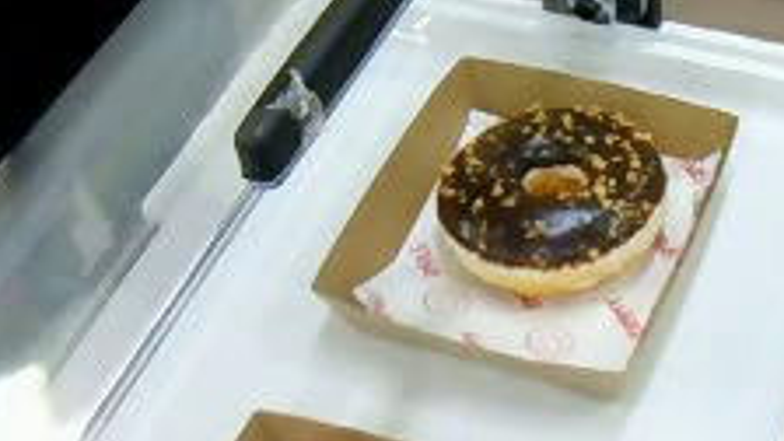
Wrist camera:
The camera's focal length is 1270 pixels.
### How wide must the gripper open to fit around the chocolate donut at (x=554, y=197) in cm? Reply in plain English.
That'd be about 9.0 centimetres.

